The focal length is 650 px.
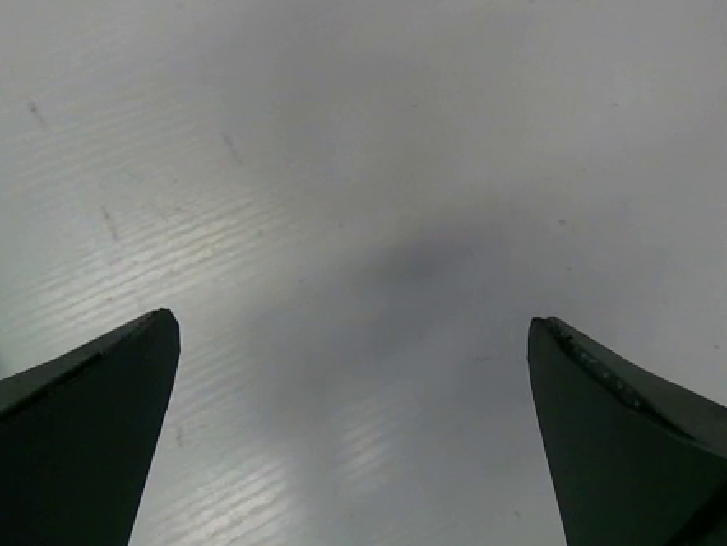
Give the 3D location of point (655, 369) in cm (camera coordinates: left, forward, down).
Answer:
(-14.4, 31.5, 4.7)

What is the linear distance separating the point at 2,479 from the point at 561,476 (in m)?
0.096

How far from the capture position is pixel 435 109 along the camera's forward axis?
0.303 m

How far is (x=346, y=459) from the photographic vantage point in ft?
0.991

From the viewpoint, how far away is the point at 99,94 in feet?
0.949

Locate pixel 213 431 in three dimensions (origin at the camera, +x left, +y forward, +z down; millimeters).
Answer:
(68, 296, 72)

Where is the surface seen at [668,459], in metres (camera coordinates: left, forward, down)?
(-0.038, 0.079, 0.023)

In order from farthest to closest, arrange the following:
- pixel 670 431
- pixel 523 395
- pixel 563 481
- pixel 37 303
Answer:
pixel 523 395
pixel 37 303
pixel 563 481
pixel 670 431

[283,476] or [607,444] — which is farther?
[283,476]

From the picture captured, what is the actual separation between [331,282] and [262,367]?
5.0 cm

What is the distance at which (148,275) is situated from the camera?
29.2 centimetres

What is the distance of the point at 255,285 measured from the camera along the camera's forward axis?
297 mm

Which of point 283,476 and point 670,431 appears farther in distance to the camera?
point 283,476

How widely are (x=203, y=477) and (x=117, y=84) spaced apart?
182 mm

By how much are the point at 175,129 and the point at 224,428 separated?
138 millimetres

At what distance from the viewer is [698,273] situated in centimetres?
31.6

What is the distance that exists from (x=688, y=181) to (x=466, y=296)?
0.127 m

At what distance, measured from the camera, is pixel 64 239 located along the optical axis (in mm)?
289

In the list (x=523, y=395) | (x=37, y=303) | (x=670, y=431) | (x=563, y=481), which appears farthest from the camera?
(x=523, y=395)

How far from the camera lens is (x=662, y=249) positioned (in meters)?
0.314

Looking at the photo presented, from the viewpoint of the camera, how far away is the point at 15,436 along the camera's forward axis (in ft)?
0.285

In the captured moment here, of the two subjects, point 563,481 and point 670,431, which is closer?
point 670,431

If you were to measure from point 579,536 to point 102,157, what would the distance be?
0.254 metres
